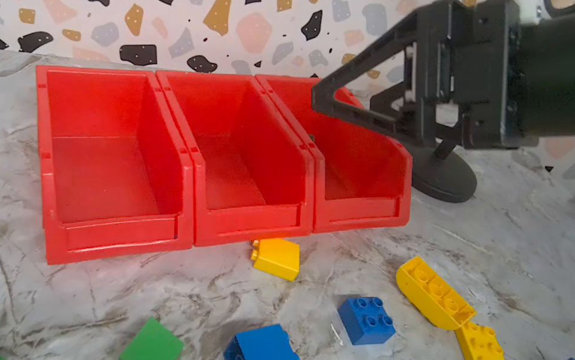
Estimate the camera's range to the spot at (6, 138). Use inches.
Close to 14.0 in.
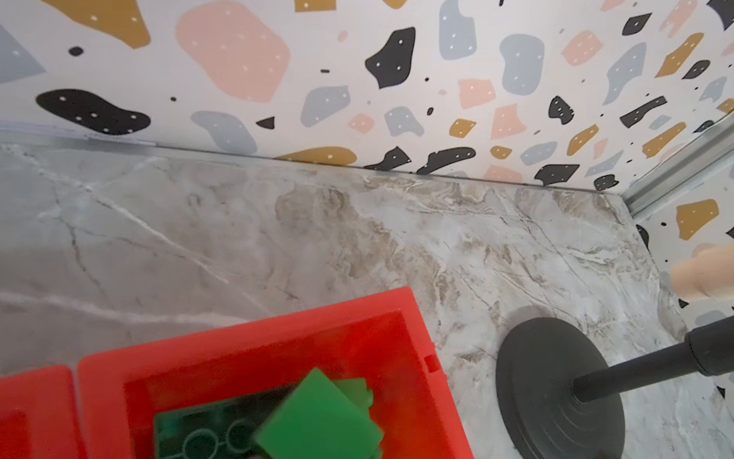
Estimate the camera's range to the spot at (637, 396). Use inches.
Close to 12.2 in.
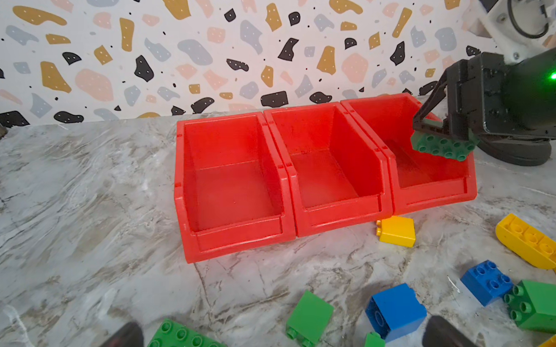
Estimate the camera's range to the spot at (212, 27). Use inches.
Close to 19.7 in.
